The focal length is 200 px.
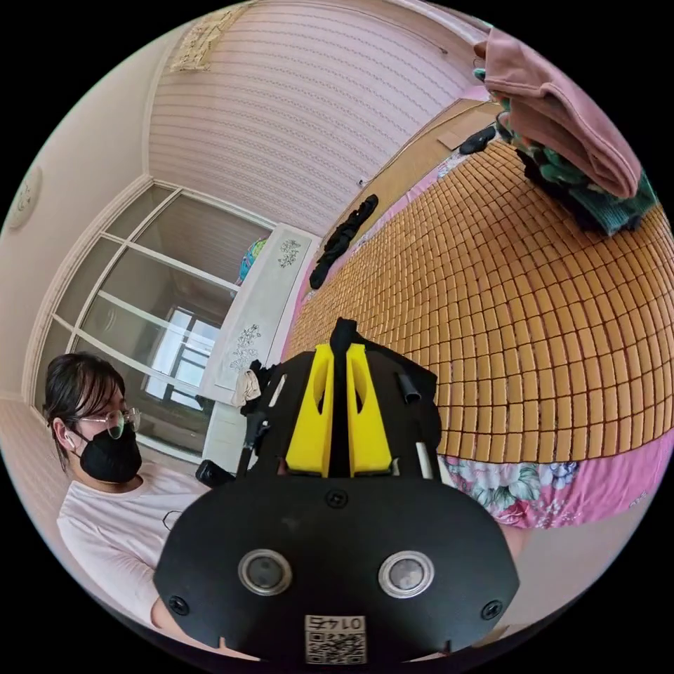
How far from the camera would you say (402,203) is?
62.8 cm

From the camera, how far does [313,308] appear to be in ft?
3.694

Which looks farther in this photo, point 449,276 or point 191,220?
point 191,220

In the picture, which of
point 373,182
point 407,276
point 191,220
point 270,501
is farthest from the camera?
point 191,220

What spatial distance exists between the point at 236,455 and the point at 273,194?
219.3 cm

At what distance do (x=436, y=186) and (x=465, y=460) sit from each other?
0.717 m

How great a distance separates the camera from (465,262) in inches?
12.29

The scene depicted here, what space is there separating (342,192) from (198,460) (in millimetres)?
2525

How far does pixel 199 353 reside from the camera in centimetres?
127.8

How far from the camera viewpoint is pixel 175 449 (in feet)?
3.706

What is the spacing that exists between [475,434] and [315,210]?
1964mm

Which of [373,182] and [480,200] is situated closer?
[480,200]

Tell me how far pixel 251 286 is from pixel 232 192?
3.337 ft

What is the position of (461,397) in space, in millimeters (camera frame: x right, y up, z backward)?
(177, -78, -245)

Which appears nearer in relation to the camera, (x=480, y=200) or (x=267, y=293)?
(x=480, y=200)

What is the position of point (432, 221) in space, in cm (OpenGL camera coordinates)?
(25.5, 33.0, -43.8)

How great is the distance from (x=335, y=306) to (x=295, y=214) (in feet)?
4.574

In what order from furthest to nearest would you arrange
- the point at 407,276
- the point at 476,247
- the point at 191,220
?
the point at 191,220 > the point at 407,276 > the point at 476,247

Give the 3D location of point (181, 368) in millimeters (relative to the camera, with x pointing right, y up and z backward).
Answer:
(-1177, -185, -1187)

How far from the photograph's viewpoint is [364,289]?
0.659 meters

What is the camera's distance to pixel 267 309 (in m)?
1.444

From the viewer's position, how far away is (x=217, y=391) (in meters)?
1.159

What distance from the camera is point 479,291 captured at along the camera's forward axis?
10.67 inches
